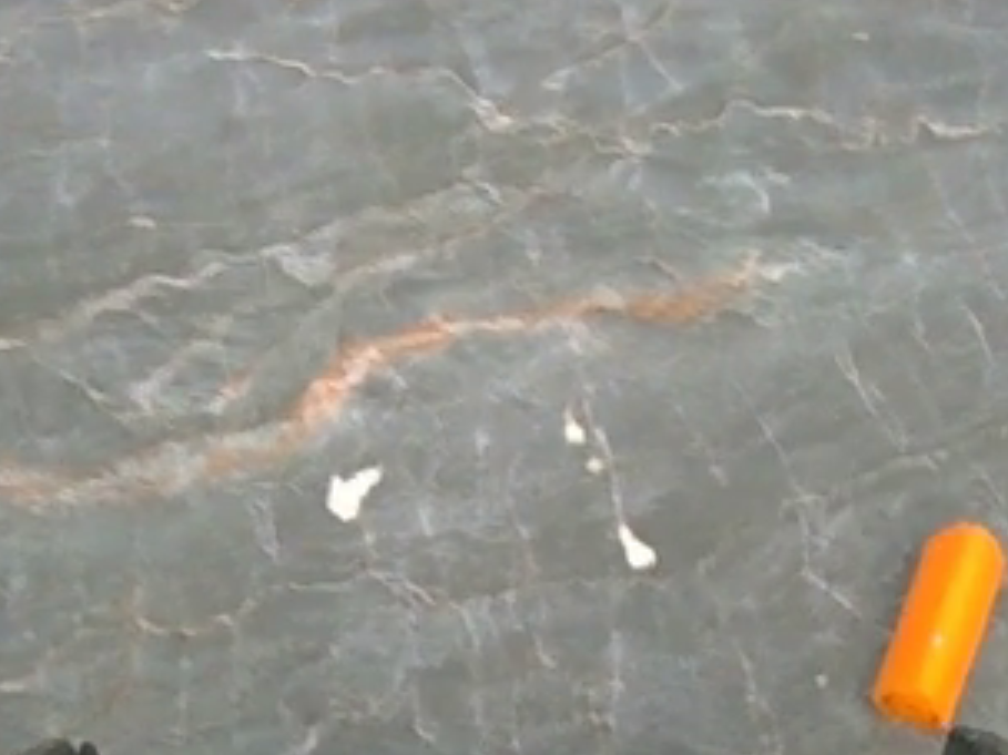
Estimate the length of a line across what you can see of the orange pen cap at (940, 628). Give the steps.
Physical size ≈ 3.2 cm
Opposite edges: (906, 724), (977, 527)
Apparent size = √((977 - 906)² + (724 - 527)²) = 209 px
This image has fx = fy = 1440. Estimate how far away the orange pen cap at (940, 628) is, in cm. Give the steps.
Depth = focal length · physical size / apparent size = 1440 · 3.2 / 209 = 22.0 cm
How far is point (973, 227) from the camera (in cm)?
25.9
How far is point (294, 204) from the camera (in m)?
0.262
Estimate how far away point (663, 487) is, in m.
0.236
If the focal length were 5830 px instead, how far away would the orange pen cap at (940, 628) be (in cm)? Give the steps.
Depth = focal length · physical size / apparent size = 5830 · 3.2 / 209 = 89.3 cm
